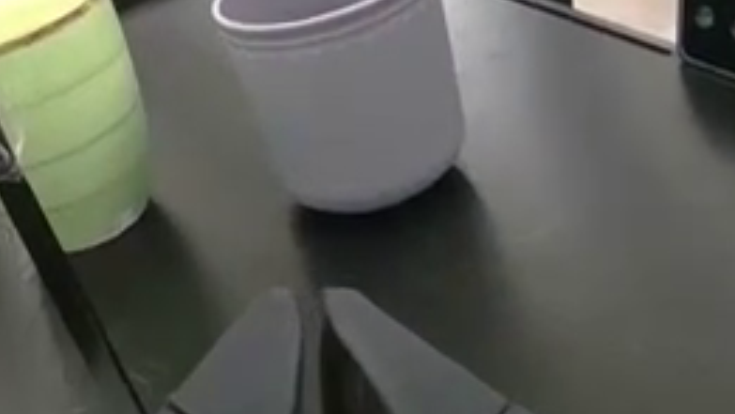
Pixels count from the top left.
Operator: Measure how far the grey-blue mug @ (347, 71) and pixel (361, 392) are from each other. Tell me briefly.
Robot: approx 0.249 m
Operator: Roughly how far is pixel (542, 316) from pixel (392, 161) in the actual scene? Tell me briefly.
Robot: Roughly 0.087 m in a straight line.
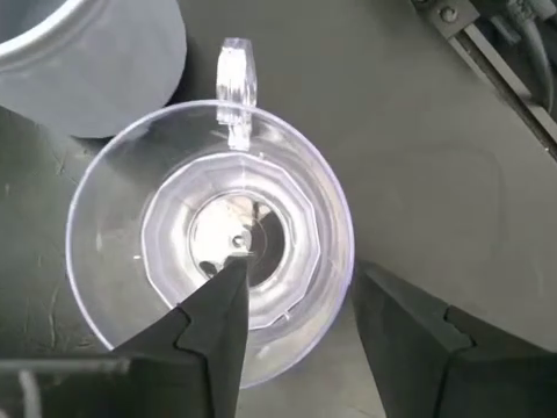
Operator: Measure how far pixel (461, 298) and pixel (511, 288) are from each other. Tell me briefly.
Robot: approx 0.025 m
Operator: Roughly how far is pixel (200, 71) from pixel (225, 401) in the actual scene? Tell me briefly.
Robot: Roughly 0.162 m in a straight line.
